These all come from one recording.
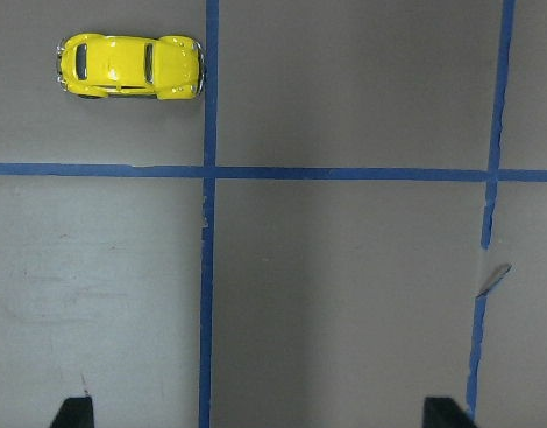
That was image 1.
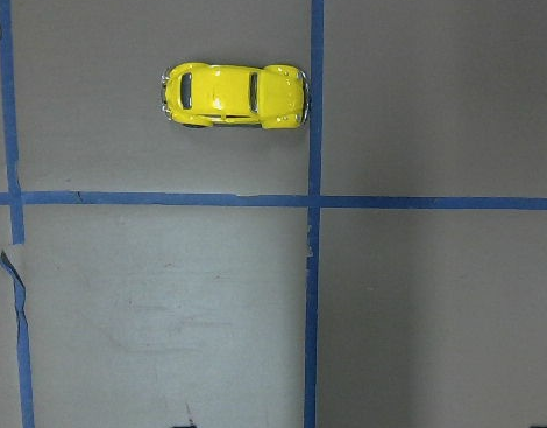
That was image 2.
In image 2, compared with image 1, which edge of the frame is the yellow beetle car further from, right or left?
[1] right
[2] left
2

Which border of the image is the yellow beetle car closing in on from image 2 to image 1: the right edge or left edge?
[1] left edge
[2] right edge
1

